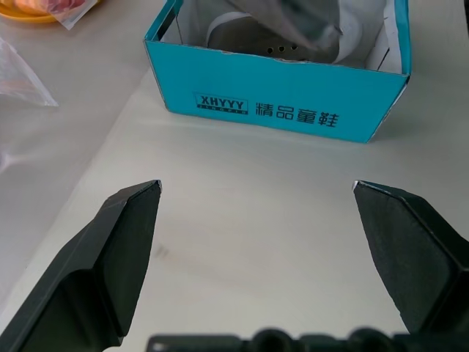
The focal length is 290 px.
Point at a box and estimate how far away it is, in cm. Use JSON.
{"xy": [341, 102], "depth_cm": 21.5}
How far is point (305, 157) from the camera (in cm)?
24.8
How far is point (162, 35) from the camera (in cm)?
22.6
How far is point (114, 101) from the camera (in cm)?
29.0
